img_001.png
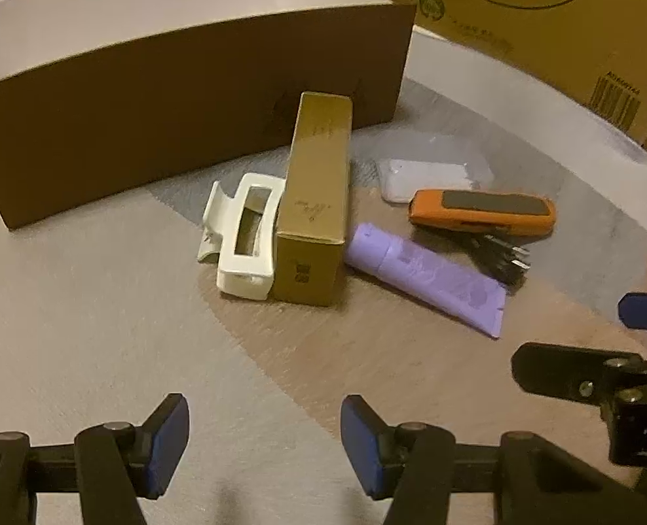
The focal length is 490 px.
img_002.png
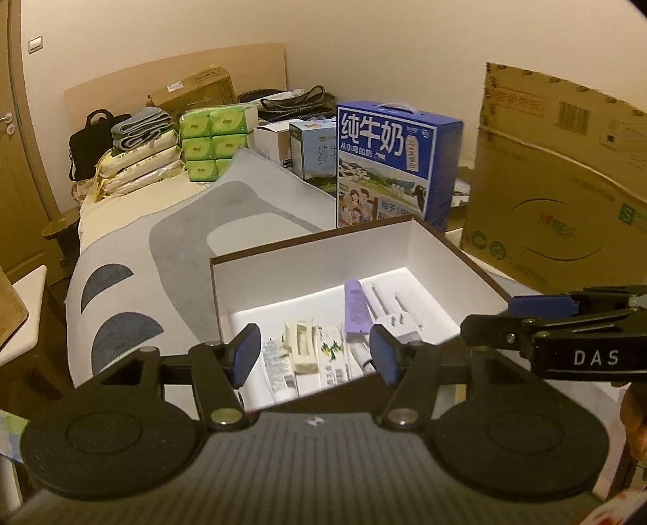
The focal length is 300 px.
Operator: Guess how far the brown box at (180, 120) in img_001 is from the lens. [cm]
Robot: 31.7 cm
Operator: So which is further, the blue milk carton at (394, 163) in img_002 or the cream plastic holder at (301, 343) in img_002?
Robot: the blue milk carton
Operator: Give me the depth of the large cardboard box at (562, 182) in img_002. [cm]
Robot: 35.1 cm
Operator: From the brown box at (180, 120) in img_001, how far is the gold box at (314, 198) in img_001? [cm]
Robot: 12.2 cm
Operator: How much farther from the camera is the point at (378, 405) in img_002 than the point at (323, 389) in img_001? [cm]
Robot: 4.0 cm
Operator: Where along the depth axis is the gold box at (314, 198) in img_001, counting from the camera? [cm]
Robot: 26.7 cm
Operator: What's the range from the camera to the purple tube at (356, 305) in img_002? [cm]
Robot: 44.4 cm
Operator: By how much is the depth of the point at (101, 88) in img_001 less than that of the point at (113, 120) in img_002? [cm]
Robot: 80.4 cm
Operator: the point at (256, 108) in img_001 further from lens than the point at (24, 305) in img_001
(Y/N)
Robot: Y
